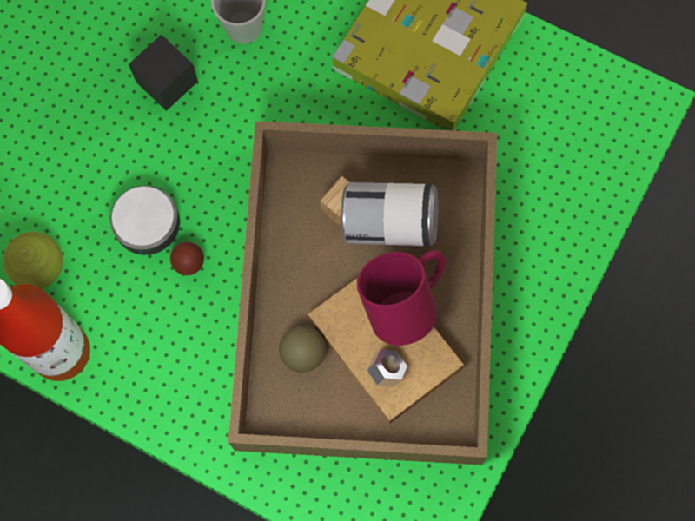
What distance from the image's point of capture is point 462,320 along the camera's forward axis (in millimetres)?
1643

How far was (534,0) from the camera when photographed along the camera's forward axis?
244.7 cm

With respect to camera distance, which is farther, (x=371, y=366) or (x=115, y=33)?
(x=115, y=33)

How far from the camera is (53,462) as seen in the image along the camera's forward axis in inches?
87.99

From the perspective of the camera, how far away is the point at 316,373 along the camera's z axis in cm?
162.9

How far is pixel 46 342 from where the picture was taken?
57.83 inches

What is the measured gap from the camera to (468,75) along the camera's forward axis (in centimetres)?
169.2

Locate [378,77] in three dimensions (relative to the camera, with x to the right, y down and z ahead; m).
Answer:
(0.039, -0.234, 1.693)

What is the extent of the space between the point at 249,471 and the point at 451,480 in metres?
0.24

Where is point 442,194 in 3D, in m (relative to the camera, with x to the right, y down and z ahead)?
(0.121, -0.084, 1.688)

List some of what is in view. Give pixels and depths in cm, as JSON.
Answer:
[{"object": "ball", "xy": [187, 258], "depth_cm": 163.2}, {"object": "can", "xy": [389, 214], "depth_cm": 156.0}]

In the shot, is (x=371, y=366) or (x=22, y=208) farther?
(x=22, y=208)

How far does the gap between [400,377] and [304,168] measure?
31.1 centimetres

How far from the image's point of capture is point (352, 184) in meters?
1.59

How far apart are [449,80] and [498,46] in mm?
79

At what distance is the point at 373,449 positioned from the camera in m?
1.53

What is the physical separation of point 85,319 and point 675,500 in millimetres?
1076

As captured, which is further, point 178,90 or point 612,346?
point 612,346
